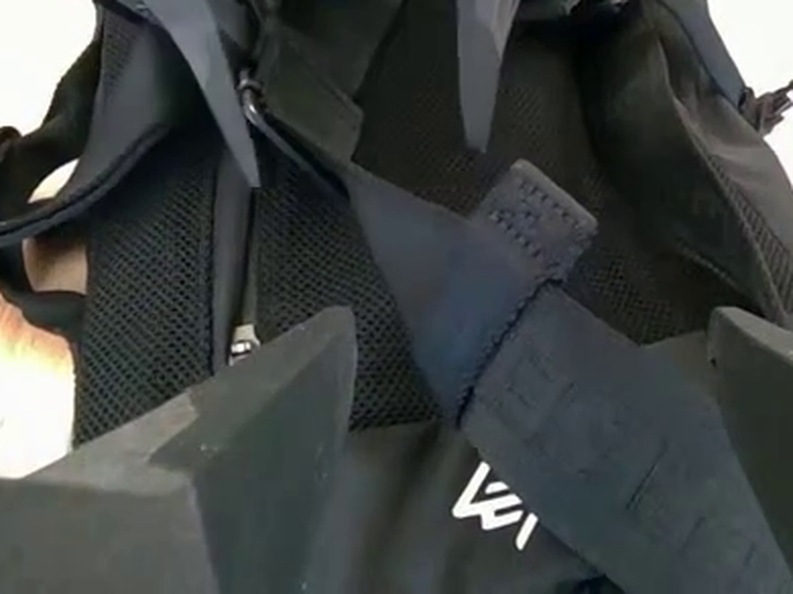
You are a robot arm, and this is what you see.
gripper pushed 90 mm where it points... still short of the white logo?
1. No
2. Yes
1.
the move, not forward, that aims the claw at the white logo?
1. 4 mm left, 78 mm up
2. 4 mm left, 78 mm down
2.
